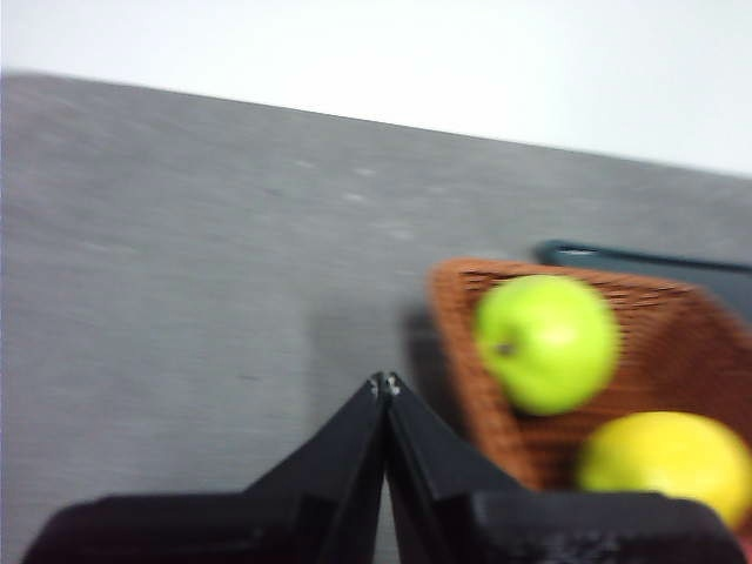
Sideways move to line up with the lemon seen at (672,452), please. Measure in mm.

Right 117 millimeters.

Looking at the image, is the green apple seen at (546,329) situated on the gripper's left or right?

Right.

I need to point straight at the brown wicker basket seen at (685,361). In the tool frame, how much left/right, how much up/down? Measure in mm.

Right 188 millimeters; down 92 millimeters.

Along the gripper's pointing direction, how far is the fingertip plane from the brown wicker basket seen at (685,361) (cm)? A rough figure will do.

About 18 centimeters.

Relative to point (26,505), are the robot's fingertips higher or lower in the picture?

Higher.

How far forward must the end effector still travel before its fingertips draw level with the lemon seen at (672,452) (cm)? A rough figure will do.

About 7 centimeters.

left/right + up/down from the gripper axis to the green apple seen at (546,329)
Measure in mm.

Right 76 millimeters; down 37 millimeters.

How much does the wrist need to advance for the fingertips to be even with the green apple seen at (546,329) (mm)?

About 112 millimeters.

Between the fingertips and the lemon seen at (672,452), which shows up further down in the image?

The lemon seen at (672,452).

